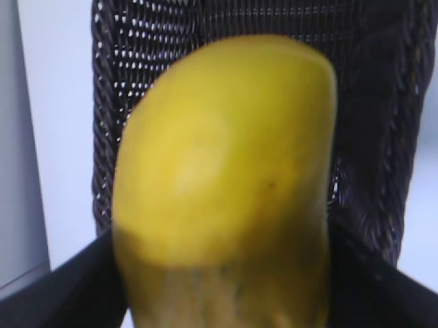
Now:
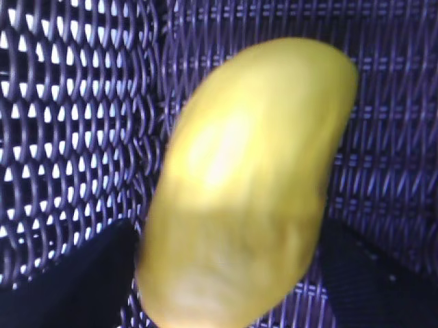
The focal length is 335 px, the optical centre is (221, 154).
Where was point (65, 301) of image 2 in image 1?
on the gripper
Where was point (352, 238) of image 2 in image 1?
on the gripper
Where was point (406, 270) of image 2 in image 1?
on the gripper
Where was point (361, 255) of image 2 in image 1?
on the gripper
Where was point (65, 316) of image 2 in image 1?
on the gripper
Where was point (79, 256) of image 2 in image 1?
on the gripper
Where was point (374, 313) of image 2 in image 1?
on the gripper
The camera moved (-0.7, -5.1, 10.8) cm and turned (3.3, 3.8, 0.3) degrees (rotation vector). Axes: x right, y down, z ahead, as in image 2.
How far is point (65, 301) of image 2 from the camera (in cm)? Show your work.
Match in image 1: it moves with the camera, so can't triangulate
Estimated depth ≈ 7.2 cm
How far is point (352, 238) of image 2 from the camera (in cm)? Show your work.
Match in image 1: it moves with the camera, so can't triangulate
Estimated depth ≈ 10.1 cm
